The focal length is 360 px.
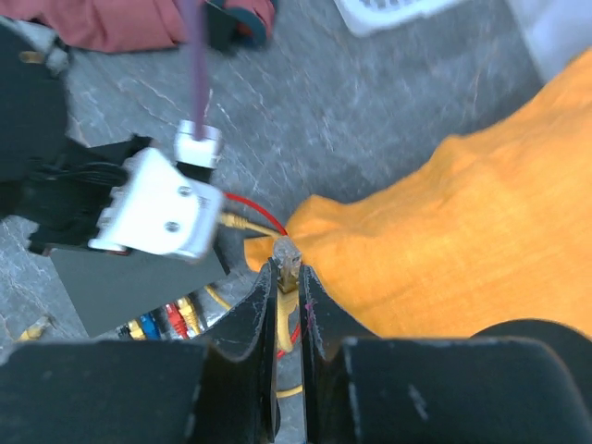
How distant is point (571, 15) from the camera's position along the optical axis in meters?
0.40

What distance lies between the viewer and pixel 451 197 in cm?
31.6

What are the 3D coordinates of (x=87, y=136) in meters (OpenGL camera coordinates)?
(-0.230, 0.096, -0.398)

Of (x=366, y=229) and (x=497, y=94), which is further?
(x=497, y=94)

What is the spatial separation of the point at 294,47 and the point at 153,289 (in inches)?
12.28

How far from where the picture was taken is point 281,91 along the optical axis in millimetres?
415

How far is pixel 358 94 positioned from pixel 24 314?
449 millimetres

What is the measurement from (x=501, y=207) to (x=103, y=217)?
297mm

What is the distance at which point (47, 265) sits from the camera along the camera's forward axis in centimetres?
39.5

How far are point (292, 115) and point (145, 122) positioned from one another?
165 millimetres

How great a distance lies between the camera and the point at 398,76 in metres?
0.43

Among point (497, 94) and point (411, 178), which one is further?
point (497, 94)

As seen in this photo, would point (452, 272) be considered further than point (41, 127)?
Yes

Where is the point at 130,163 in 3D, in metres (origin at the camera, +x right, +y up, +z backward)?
(-0.099, 0.036, -0.219)

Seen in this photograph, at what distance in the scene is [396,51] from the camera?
42.6 centimetres

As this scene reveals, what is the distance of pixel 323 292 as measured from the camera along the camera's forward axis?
4.36 inches

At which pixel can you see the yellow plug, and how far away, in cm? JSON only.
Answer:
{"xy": [287, 252], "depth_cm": 14.2}

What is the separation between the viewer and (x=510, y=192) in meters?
0.30

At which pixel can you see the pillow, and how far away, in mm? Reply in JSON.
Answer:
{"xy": [444, 251], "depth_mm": 297}
